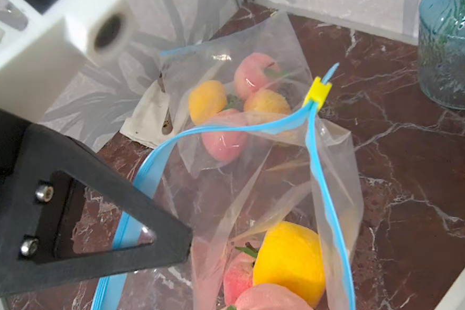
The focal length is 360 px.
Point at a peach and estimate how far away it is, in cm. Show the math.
Location: (252, 76)
Opposite edges: (235, 88), (272, 58)
Apparent size = √((272 - 235)² + (88 - 58)²) = 48 px
True size ≈ 7.4 cm
Depth = focal length × true size / apparent size = 360 × 7.4 / 48 = 55.5 cm
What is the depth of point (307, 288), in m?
0.29
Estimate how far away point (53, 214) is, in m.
0.16
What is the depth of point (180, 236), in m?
0.16
